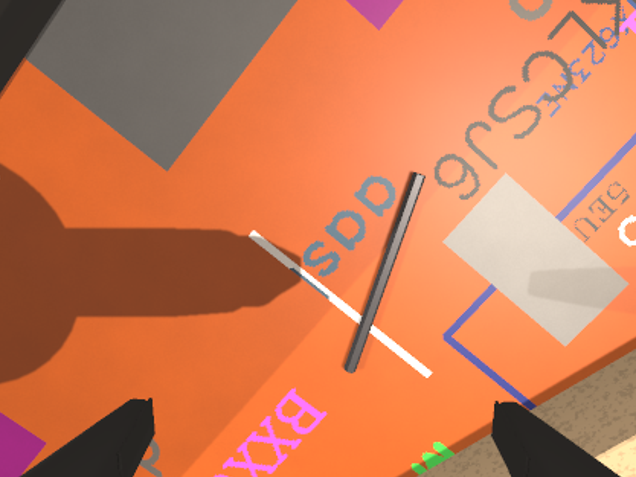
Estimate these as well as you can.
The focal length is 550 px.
Prompt: Camera distance of pixel (365, 6)?
Response: 19.7cm

Prompt: Pixel (139, 70) — depth?
Response: 20.2cm

Prompt: In the actual world, pixel (365, 6) is how far from pixel (139, 70)?
Response: 8.5cm

Prompt: Work out how far pixel (632, 361) is from the camera's viewpoint.
Response: 21.9cm

Prompt: How long would a straight line from pixel (142, 60) to pixel (632, 361) be?
Response: 22.2cm

